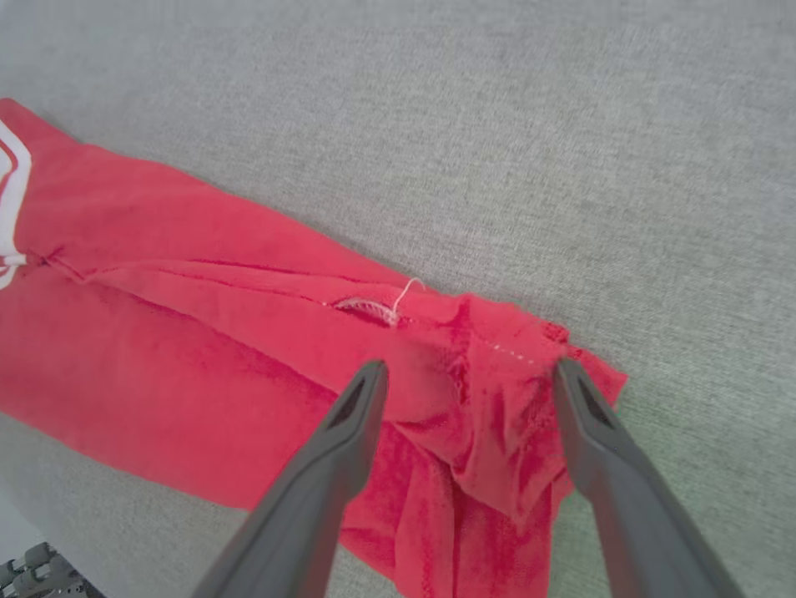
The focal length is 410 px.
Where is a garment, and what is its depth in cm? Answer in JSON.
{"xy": [154, 318], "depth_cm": 18.2}
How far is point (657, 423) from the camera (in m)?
0.138
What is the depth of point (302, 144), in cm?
20.8
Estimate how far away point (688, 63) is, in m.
0.176
